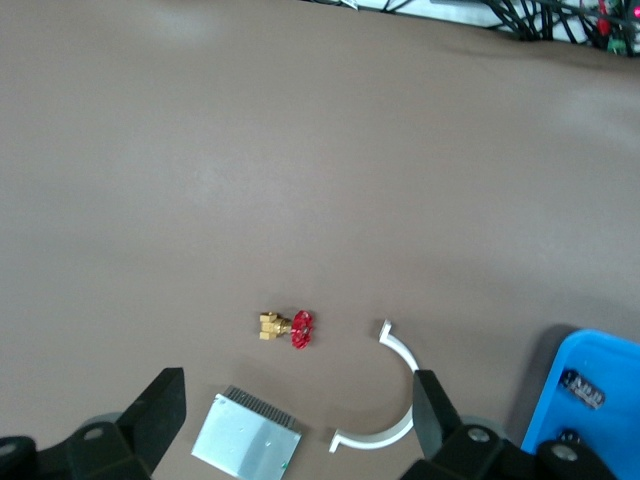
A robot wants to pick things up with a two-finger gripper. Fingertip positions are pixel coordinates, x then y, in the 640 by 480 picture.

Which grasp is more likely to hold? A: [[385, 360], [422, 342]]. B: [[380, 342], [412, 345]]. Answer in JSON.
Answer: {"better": "A", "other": "slips"}

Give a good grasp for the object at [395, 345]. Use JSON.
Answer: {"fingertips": [[387, 356], [405, 330]]}

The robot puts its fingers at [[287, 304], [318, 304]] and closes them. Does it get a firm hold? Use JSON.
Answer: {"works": false, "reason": "slips"}

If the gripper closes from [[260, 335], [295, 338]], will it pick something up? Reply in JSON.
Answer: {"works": false, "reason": "finger_hits_object"}

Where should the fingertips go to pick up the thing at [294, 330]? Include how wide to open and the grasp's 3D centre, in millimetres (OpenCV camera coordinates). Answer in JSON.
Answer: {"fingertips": [[287, 326], [318, 327]], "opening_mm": 43, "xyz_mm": [-28, 116, 541]}

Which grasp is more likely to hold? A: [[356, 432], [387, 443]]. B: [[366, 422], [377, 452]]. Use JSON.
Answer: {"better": "B", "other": "finger_hits_object"}

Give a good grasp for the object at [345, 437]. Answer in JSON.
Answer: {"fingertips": [[367, 425], [371, 450]]}

